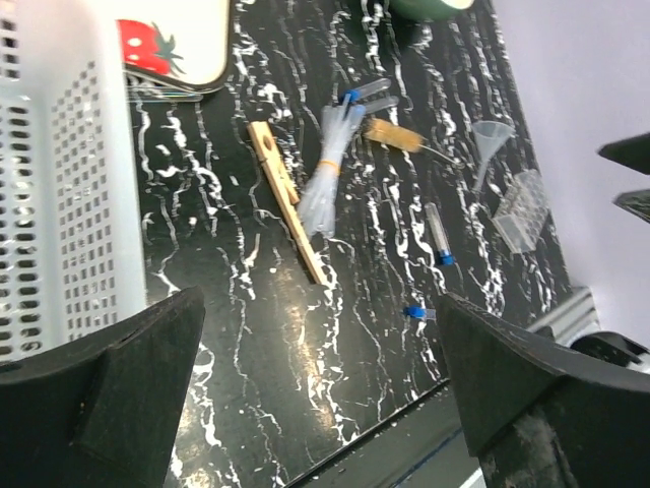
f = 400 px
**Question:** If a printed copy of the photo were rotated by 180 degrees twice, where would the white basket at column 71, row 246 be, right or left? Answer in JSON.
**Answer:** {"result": "left"}

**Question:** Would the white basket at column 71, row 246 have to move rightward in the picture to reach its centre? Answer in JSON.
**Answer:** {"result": "yes"}

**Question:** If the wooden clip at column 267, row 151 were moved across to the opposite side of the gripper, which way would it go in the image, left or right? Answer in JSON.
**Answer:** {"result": "right"}

